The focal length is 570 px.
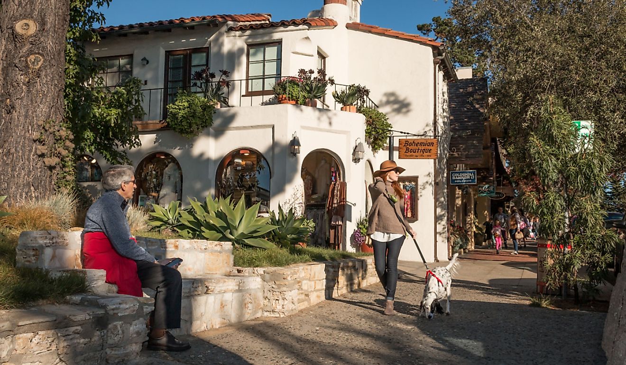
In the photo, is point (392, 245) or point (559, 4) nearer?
point (392, 245)

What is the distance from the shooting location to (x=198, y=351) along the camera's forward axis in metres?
5.06

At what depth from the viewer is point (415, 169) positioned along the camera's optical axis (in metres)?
17.6

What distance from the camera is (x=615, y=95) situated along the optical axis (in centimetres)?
1400

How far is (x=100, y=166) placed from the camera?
16.5 metres

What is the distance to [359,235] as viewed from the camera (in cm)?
1531

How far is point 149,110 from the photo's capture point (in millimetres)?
16719

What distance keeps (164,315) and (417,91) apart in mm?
14158

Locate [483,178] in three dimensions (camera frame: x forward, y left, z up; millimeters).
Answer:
(24281, -7221, 151)

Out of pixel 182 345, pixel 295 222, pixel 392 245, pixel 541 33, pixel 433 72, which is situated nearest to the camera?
pixel 182 345

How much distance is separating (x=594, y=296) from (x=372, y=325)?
11.4 feet

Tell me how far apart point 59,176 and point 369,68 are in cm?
1172

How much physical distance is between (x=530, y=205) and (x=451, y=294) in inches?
83.8

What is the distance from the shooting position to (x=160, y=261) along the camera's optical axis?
17.1 ft

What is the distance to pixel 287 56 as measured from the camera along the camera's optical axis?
51.8ft

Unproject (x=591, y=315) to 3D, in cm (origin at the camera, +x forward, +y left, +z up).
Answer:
(720, -350, -168)

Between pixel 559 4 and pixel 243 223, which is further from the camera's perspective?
pixel 559 4

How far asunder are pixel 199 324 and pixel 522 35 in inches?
520

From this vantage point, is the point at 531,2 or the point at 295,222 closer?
the point at 295,222

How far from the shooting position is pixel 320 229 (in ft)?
51.9

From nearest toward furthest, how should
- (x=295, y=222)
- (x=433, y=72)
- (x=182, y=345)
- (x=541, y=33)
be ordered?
(x=182, y=345), (x=295, y=222), (x=541, y=33), (x=433, y=72)

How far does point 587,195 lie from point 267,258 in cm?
449

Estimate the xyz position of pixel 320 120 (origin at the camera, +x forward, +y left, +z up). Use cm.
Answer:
(1505, -19, 163)
